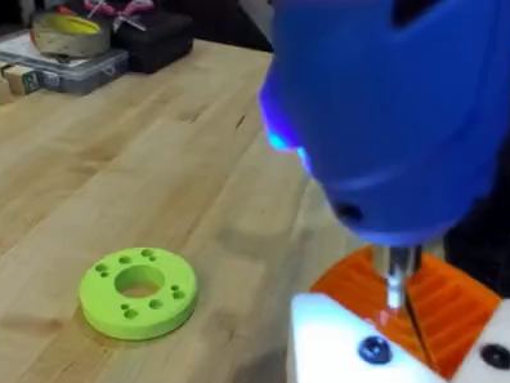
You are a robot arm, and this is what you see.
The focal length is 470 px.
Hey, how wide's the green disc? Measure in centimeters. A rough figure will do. 8 cm
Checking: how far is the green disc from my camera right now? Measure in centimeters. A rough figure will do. 34 cm
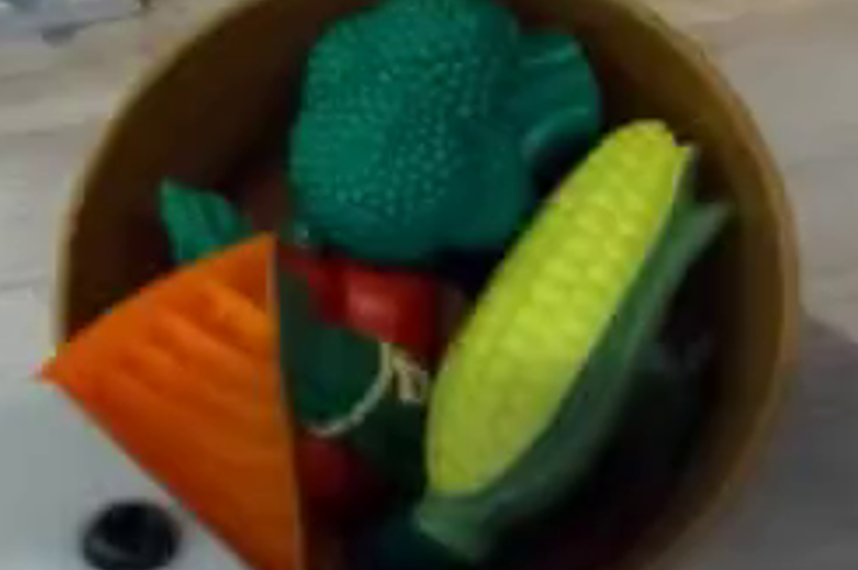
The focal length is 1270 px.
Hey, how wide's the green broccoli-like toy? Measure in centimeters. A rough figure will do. 5 cm
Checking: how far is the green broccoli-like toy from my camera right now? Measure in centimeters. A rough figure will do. 24 cm
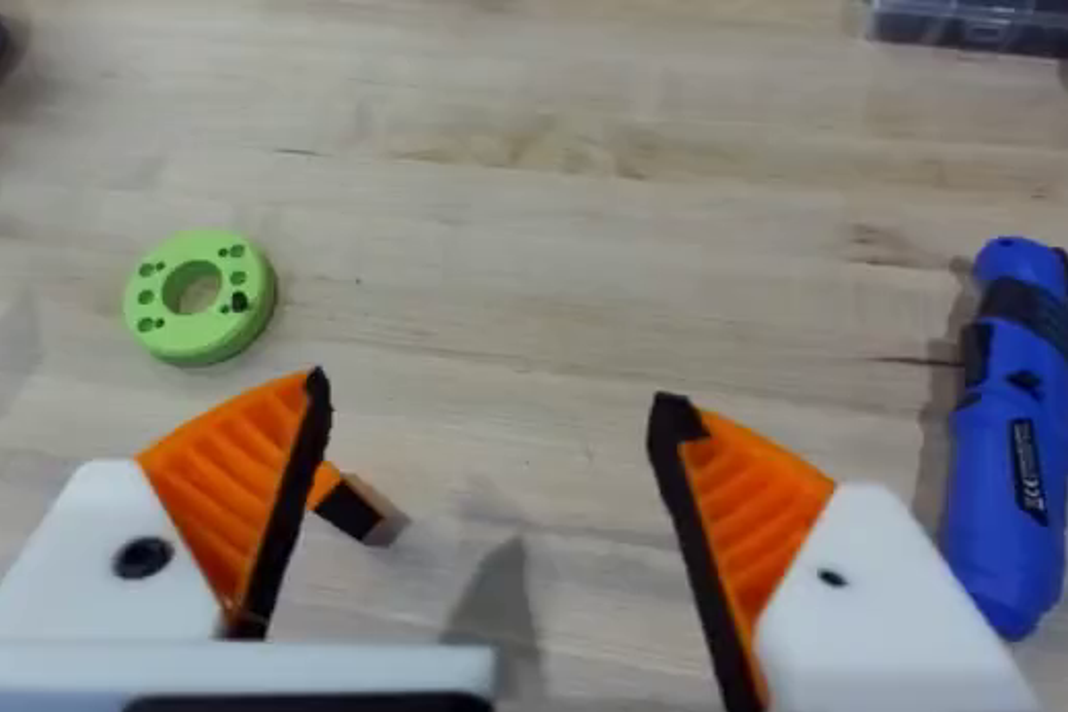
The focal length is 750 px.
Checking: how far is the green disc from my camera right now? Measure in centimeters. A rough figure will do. 47 cm
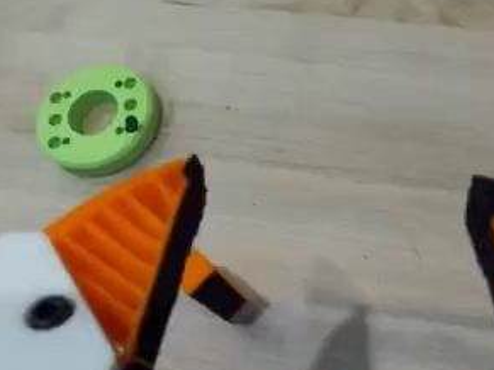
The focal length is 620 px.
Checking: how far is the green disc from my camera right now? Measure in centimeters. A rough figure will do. 47 cm
